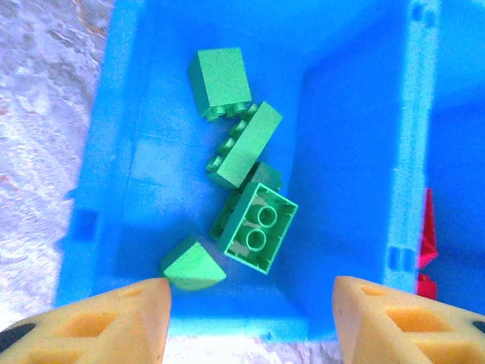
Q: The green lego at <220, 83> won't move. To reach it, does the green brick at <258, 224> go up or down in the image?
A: up
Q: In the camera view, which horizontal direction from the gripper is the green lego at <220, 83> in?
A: left
